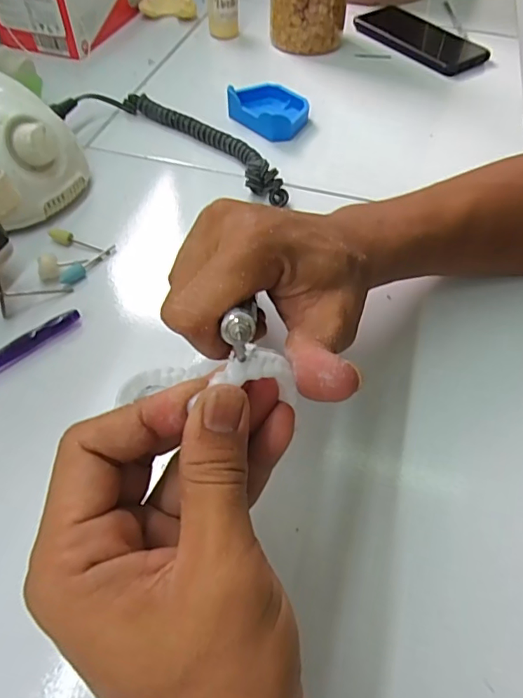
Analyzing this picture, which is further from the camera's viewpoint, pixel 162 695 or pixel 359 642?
pixel 359 642

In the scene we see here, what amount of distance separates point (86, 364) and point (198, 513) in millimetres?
201

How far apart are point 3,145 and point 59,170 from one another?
0.042 metres

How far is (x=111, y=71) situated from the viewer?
571 millimetres

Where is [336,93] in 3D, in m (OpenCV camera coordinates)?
(0.080, -0.270, 0.527)

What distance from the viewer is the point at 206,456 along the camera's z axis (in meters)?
0.172

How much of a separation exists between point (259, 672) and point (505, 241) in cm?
28.9

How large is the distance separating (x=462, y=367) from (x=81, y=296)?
26.6cm

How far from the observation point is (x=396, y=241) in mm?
279

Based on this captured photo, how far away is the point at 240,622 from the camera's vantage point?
0.485 feet

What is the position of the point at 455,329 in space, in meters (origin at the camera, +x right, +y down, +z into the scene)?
(0.138, -0.014, 0.352)

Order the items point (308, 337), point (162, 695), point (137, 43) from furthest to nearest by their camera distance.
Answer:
point (137, 43)
point (308, 337)
point (162, 695)

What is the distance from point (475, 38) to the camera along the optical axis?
62.2cm

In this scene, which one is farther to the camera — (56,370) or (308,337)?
(56,370)

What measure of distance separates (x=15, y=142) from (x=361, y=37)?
1.527ft

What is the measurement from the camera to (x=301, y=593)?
242mm

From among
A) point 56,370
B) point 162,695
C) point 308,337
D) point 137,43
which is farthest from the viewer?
point 137,43

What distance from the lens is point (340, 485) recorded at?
0.923 ft

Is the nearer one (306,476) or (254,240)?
(254,240)

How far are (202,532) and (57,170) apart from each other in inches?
13.18

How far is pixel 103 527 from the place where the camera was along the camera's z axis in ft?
0.548

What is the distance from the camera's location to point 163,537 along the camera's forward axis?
0.189 metres

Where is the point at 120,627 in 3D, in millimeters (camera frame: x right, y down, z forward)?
(-42, 83, 151)
